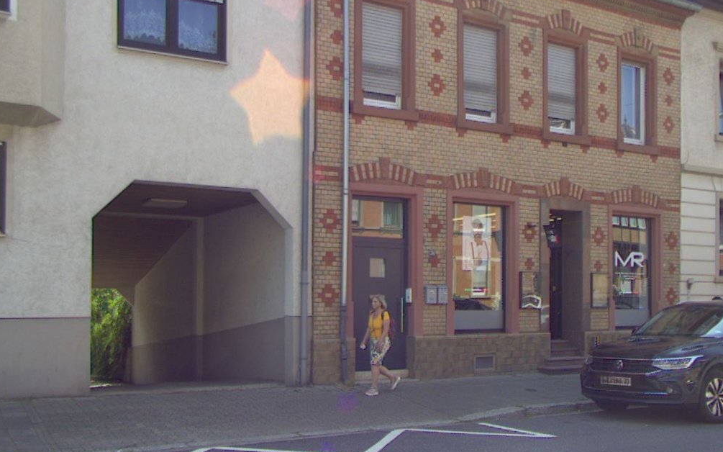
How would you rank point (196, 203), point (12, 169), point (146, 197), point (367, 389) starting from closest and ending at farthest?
point (12, 169) → point (367, 389) → point (146, 197) → point (196, 203)

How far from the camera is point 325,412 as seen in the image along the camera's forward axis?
32.0ft

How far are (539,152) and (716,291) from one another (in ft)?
20.8

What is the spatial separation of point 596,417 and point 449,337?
12.2 ft

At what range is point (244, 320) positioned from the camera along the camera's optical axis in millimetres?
13752

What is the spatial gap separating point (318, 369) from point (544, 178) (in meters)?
6.23

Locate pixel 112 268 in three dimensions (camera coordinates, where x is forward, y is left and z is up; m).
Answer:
(19.96, 7.14, -1.17)

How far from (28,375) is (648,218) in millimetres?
13267

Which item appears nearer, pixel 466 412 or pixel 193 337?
pixel 466 412

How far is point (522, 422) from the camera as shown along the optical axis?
9382mm

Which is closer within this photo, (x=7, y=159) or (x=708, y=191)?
(x=7, y=159)

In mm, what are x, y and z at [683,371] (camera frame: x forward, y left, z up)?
(9275, -4170, -1827)

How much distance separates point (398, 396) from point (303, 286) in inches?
94.8

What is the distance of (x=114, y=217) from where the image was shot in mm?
15954

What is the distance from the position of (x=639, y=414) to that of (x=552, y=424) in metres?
1.70

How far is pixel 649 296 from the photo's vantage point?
53.4ft

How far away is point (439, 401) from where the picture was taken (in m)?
10.8

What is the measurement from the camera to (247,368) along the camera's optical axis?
44.7ft

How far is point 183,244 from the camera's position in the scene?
56.5ft

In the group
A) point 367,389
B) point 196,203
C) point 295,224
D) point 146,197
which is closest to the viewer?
point 367,389

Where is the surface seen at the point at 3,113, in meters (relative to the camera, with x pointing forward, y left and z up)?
(9.50, 4.84, 1.46)

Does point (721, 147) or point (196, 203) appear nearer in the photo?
point (196, 203)

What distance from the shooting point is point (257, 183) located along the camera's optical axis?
1160cm
